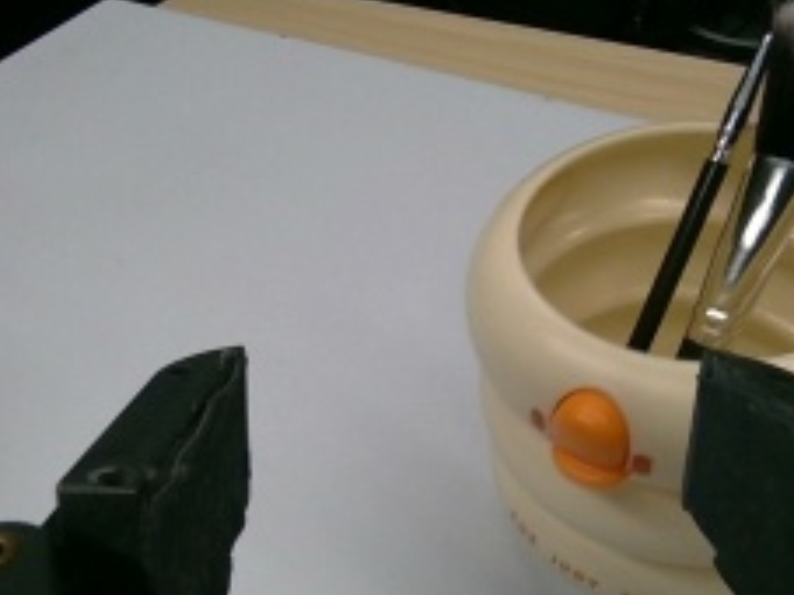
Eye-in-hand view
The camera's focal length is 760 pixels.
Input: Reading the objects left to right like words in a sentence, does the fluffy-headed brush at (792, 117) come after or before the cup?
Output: after
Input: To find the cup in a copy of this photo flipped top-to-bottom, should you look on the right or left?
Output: right
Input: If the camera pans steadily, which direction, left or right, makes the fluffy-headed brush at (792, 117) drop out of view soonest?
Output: left
